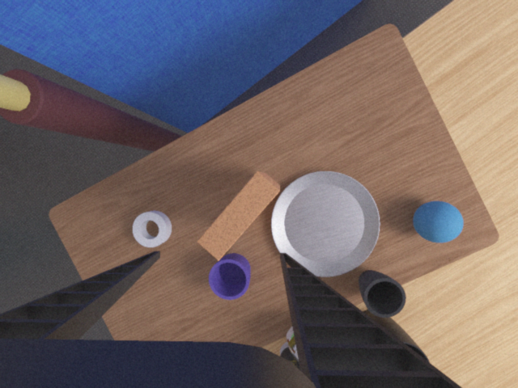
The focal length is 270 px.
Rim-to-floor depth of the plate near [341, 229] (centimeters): 0.9
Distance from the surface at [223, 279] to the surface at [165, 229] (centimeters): 12.6
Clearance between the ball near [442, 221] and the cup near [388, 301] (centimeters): 7.5
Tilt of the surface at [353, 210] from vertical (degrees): 90
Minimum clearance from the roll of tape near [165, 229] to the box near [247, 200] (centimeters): 10.2
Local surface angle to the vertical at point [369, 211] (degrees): 66
